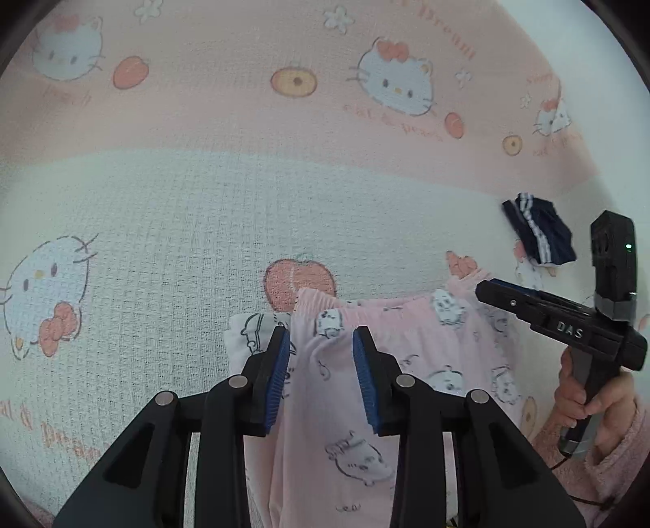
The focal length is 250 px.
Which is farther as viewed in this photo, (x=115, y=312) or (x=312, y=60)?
(x=312, y=60)

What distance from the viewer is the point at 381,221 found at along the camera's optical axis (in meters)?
0.248

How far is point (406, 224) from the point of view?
10.09 inches

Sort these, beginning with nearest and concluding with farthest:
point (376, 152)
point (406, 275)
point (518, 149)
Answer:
point (406, 275), point (376, 152), point (518, 149)

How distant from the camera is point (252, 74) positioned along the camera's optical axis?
0.270 m

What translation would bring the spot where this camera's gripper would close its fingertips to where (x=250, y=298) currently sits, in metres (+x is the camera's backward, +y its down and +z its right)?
(-0.047, -0.014, -0.051)

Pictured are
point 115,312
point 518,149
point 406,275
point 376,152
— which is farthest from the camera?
point 518,149

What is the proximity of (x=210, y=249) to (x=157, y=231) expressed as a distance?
5.5 centimetres

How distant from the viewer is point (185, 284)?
16.9cm

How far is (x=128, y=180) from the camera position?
7.69 inches

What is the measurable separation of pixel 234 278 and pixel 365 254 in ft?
0.377

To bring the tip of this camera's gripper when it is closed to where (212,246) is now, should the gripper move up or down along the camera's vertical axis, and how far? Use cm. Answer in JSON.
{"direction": "up", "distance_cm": 5.4}

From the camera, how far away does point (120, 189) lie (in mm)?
188

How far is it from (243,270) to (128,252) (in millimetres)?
105

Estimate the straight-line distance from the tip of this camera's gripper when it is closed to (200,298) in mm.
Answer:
96

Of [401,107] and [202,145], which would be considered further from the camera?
[401,107]

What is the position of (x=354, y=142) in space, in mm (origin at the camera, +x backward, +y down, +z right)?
(-305, -171, 46)

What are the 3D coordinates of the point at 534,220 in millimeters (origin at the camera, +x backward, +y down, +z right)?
(-296, -82, 352)

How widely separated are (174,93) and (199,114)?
0.063 m

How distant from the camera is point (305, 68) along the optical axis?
28.6 centimetres

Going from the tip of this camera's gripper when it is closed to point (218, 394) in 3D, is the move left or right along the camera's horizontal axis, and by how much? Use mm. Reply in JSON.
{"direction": "left", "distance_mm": 31}

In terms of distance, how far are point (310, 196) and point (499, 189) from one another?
1.292 feet

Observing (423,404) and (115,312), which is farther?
(115,312)

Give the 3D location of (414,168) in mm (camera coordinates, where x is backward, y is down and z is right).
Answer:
(-317, -144, 134)

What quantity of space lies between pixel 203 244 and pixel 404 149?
31.2cm

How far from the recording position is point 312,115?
0.302 metres

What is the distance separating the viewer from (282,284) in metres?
0.189
